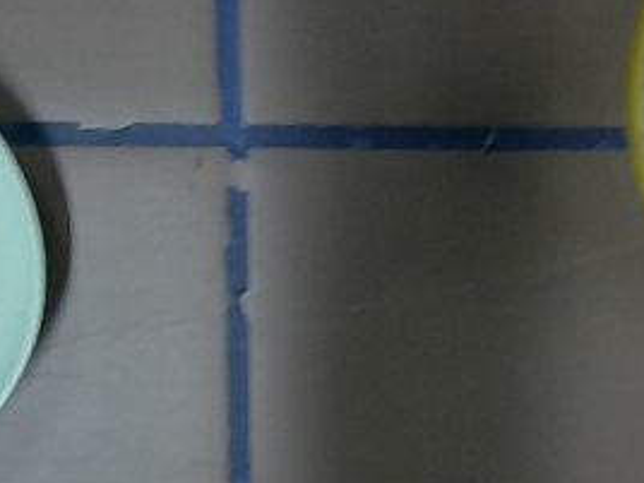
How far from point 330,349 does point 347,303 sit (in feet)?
0.070

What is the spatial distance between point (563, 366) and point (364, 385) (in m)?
0.086

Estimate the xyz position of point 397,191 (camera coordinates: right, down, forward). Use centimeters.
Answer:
(3.2, -2.1, 46.7)

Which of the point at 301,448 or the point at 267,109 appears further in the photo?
the point at 301,448

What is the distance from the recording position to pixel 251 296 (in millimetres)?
475

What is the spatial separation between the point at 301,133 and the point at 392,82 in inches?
1.69

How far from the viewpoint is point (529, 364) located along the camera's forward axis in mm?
484

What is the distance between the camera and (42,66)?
1.486ft

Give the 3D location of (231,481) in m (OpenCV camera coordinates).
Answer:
(-0.040, 0.105, 0.492)

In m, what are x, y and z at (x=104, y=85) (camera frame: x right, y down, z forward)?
(-0.090, -0.065, 0.455)

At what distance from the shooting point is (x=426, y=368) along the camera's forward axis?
1.586 feet

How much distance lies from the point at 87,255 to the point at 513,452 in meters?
0.203

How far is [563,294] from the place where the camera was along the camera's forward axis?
0.478 m

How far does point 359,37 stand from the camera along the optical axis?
1.490ft

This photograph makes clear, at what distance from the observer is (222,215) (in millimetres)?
468

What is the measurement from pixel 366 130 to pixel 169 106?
0.082m

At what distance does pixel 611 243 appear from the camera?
47.5 cm

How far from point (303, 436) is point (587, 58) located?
20.0 centimetres

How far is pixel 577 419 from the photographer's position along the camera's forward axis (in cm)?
49.0

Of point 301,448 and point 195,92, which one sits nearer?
point 195,92
